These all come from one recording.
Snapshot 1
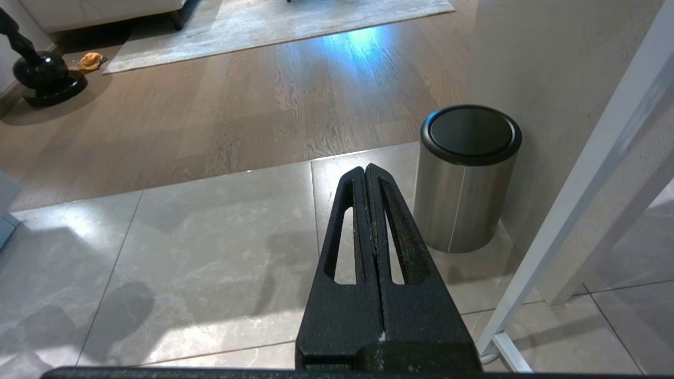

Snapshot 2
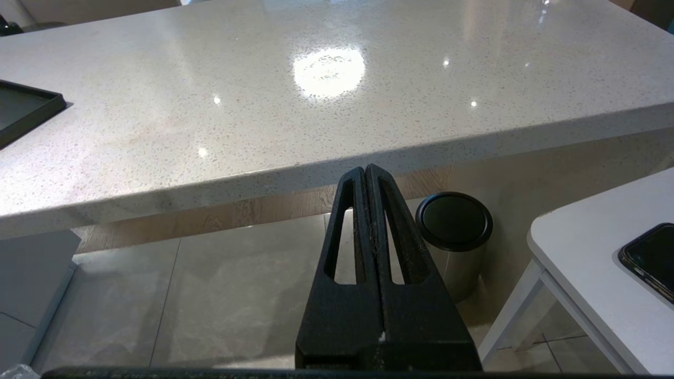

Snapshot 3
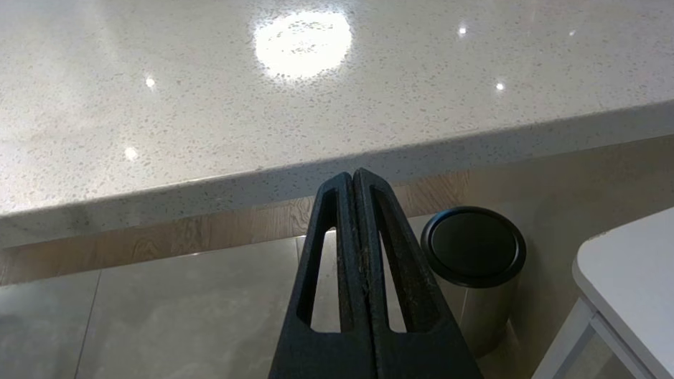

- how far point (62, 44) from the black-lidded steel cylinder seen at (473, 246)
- 75.8 cm
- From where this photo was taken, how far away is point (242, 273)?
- 125.2 cm
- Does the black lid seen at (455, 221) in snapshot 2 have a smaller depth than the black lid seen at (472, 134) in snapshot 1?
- nope
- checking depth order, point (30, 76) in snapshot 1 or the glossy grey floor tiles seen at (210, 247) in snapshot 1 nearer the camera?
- the glossy grey floor tiles seen at (210, 247) in snapshot 1
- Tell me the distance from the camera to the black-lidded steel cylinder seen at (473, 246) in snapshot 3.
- 91.3 cm
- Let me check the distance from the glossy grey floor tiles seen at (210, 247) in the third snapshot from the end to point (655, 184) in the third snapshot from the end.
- 94.9 cm
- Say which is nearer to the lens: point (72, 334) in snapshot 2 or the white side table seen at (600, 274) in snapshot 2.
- the white side table seen at (600, 274) in snapshot 2
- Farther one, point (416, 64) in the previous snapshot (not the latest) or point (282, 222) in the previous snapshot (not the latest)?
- point (282, 222) in the previous snapshot (not the latest)
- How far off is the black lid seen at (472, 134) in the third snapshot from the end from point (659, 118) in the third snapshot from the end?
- 30.4 cm
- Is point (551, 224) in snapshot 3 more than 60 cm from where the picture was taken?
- yep
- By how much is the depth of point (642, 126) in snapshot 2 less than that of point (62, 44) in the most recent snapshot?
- 17.2 cm
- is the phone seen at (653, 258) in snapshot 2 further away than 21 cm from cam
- yep
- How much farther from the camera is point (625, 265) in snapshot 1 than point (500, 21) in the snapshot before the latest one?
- 26.0 cm
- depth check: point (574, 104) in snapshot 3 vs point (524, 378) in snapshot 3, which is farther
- point (524, 378) in snapshot 3
